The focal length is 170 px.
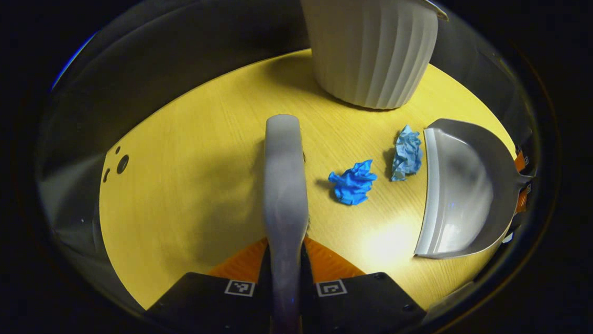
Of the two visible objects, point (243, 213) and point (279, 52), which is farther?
point (279, 52)

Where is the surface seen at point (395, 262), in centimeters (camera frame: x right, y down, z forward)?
(10.4, 11.2, 12.3)

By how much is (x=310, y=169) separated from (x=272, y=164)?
0.202 ft

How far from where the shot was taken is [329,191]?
6.60 inches

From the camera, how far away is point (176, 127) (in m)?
0.238

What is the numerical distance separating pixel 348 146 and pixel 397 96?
0.377ft

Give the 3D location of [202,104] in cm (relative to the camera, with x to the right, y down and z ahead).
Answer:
(-17.9, -13.8, 26.4)

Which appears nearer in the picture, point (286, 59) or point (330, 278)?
point (330, 278)

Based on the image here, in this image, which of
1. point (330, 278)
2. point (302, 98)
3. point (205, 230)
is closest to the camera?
point (330, 278)

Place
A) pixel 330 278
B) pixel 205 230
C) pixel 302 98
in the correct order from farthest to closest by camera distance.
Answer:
pixel 302 98, pixel 205 230, pixel 330 278

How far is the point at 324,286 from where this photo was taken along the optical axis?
6.6 cm

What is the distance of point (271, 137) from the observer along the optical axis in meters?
0.144

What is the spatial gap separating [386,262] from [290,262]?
0.105m

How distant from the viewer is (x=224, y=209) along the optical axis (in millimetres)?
164

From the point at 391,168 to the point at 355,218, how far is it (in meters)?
0.079

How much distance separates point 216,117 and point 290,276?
0.261 meters

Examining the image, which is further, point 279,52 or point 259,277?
point 279,52

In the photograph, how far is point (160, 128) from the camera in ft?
0.802

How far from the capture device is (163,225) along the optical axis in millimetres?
152

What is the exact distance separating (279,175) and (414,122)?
231 mm

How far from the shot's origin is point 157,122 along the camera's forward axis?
25.5 cm

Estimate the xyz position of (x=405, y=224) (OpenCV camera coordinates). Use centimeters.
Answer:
(11.7, 7.0, 14.2)

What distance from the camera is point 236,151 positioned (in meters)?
0.202
